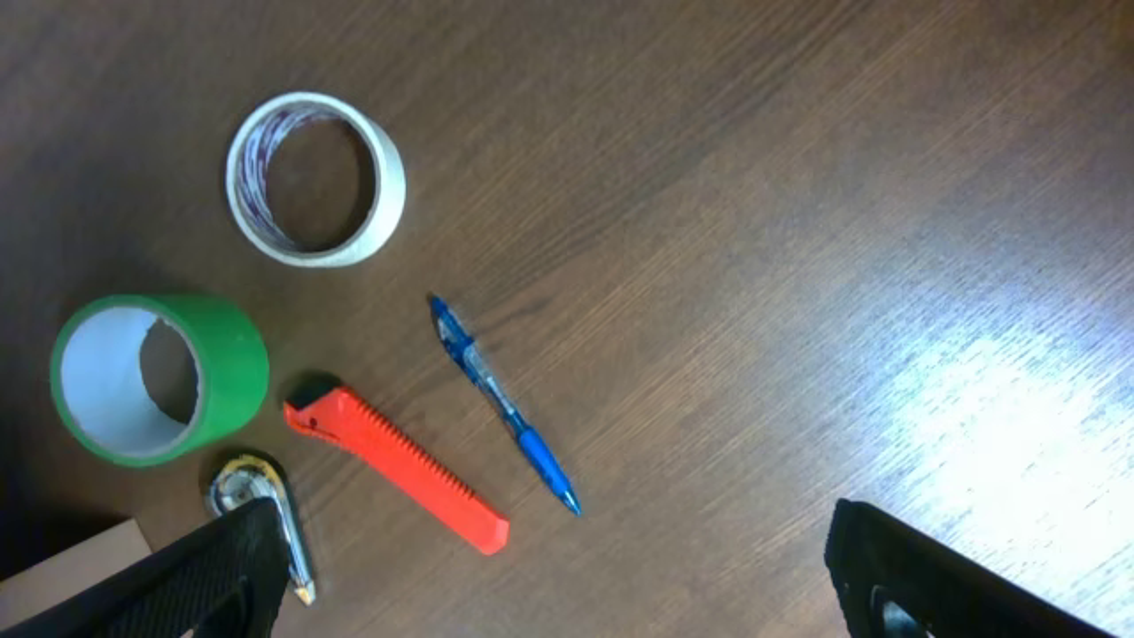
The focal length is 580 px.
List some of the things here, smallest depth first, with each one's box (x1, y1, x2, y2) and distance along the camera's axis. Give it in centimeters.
white tape roll: [227, 92, 406, 268], 30.9 cm
green tape roll: [51, 294, 269, 466], 31.3 cm
blue pen: [429, 296, 581, 516], 31.8 cm
red box cutter: [284, 379, 510, 555], 32.0 cm

